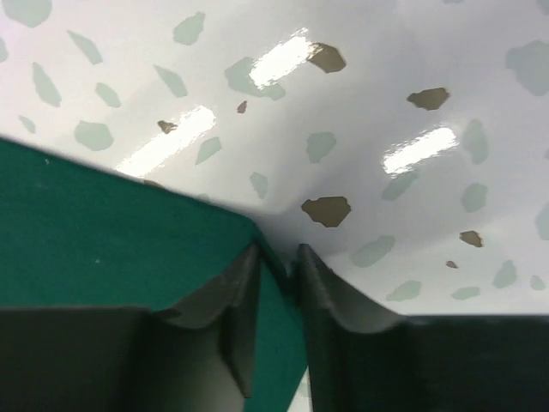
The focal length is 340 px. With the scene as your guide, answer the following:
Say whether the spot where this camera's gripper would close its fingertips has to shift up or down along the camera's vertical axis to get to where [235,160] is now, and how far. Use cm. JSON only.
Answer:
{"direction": "up", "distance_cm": 3.9}

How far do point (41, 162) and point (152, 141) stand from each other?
59mm

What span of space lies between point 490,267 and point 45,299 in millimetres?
238

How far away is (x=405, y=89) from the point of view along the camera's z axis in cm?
11.6

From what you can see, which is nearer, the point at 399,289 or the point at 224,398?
the point at 224,398

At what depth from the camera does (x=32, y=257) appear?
7.24 inches

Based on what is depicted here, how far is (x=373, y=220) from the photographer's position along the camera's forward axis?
14.0 cm

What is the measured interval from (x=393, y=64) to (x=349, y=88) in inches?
0.63

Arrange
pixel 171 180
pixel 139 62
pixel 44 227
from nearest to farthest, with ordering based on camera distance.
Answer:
pixel 139 62, pixel 171 180, pixel 44 227

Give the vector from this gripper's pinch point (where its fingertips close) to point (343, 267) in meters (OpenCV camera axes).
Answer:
(0.030, 0.007, 0.003)

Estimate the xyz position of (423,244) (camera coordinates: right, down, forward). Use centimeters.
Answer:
(6.0, 1.4, 14.1)

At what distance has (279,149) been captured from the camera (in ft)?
0.436

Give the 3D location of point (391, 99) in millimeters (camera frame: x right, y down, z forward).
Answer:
(39, -39, 118)

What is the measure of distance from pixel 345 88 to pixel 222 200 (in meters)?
0.068

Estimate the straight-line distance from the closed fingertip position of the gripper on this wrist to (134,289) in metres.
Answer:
0.087

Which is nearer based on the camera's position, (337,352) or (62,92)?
(337,352)

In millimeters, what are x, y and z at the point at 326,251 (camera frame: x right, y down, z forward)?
(20, 18, 151)

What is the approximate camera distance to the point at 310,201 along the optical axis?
0.461 ft

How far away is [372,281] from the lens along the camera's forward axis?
0.154m

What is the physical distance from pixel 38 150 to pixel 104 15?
0.232 feet

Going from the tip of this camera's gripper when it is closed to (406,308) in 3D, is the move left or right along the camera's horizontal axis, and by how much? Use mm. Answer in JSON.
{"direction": "right", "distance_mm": 60}

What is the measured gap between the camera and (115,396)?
32 mm

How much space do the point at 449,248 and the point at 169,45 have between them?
136 millimetres

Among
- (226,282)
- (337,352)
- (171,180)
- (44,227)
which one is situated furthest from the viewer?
(44,227)

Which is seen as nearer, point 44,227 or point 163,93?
point 163,93

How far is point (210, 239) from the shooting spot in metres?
0.157

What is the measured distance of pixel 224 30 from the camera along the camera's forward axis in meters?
0.117
